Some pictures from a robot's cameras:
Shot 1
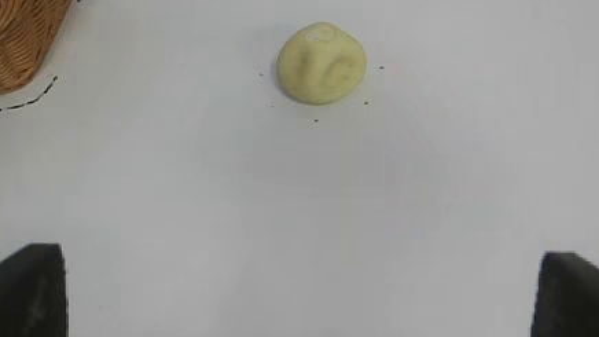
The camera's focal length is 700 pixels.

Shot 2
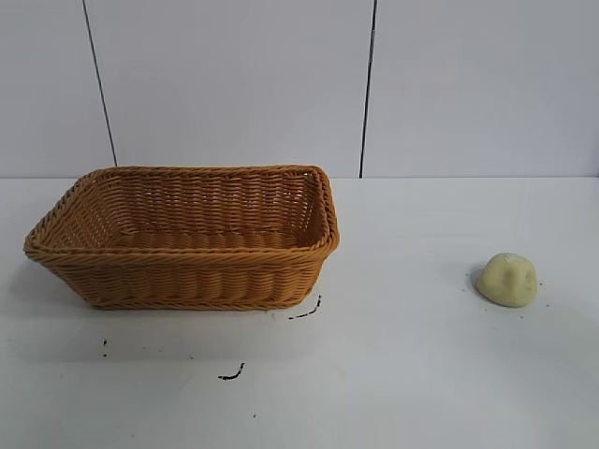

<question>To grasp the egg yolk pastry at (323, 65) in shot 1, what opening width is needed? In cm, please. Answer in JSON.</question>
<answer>{"estimate_cm": 6.1}</answer>
